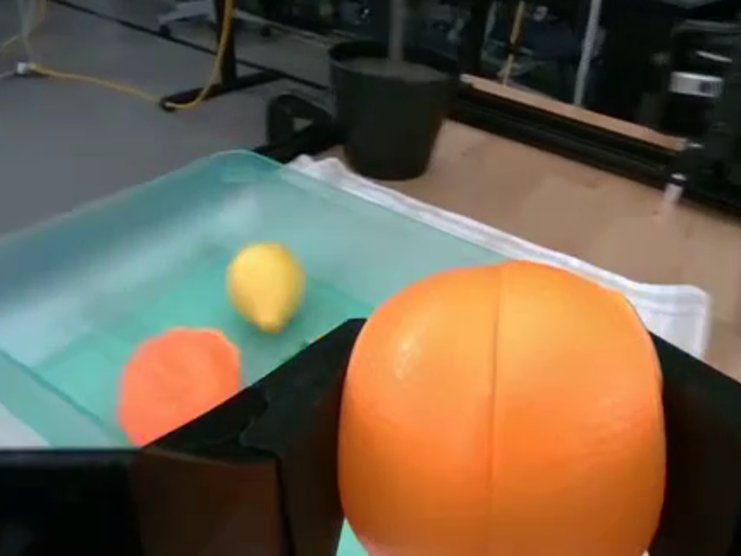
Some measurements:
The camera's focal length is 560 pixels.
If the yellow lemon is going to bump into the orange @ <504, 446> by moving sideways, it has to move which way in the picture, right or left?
right

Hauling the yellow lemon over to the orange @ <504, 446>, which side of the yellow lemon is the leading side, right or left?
right

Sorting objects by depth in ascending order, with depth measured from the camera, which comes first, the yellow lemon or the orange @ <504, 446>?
the orange

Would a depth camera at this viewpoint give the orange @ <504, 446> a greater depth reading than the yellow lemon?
no

